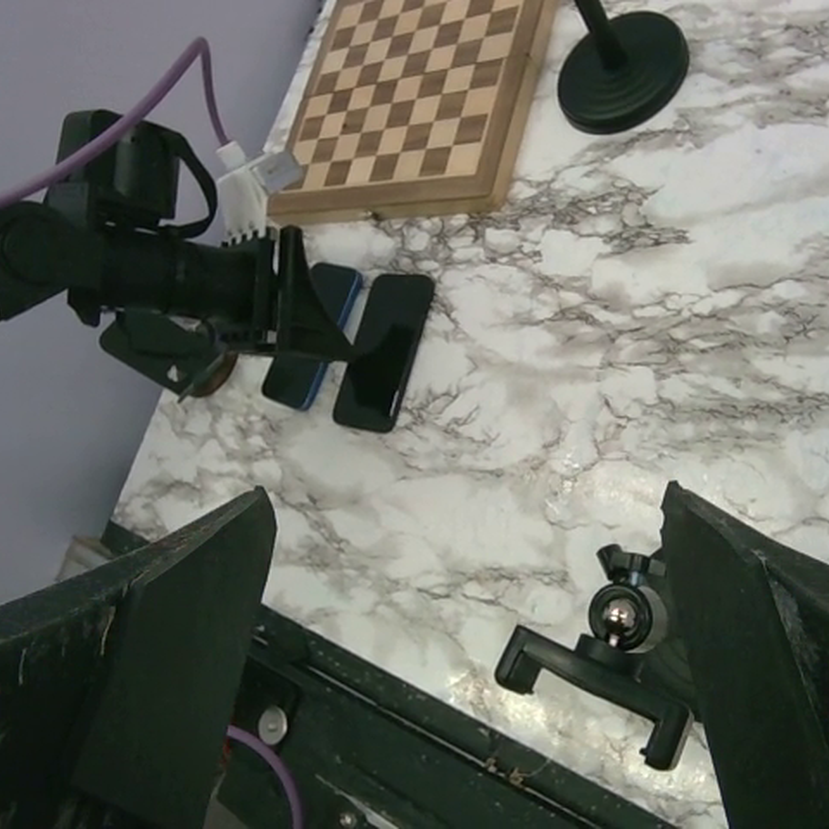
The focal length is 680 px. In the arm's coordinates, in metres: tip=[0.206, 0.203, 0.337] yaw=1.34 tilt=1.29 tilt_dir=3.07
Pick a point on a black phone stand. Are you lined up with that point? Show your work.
Black phone stand: at (629, 657)
Where the gripper would land if lowered vertically: (737, 620)
Gap right in the image ≈ -0.012 m
Gap up in the image ≈ -0.027 m
Image right, in the arm's axes = (cos(yaw), sin(yaw)) = (cos(1.34), sin(1.34)) = (0.229, 0.973)
Image up, in the arm's axes = (-sin(yaw), cos(yaw)) = (-0.973, 0.229)
Move = gap right * image right + gap up * image up = -0.012 * (0.229, 0.973) + (-0.027) * (-0.973, 0.229) = (0.024, -0.018) m
Goal = tip + move = (0.206, 0.203) + (0.024, -0.018) = (0.230, 0.185) m
Distance to move = sqrt(0.024^2 + (-0.018)^2) = 0.030 m
Lined up (within 0.02 m)? 0.030 >= 0.02, so no
